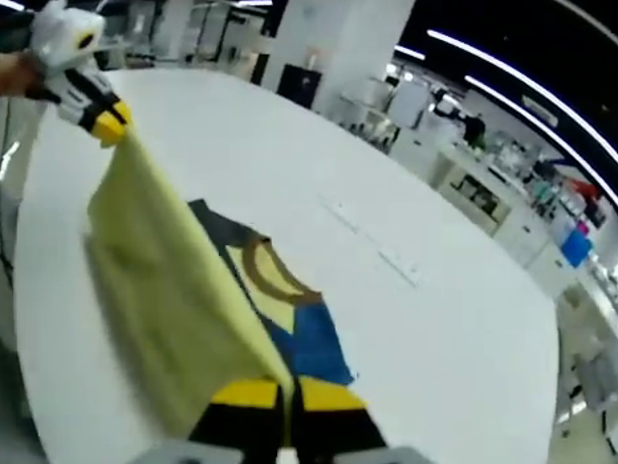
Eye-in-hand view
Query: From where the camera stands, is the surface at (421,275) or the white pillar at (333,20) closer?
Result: The surface at (421,275)
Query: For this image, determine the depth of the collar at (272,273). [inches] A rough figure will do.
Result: About 14 in
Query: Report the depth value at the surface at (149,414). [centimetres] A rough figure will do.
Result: About 18 cm
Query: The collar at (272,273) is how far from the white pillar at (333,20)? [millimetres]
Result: About 3225 mm
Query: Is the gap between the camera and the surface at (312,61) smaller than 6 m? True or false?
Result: True
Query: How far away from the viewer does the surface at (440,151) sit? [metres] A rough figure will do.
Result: About 2.20 m
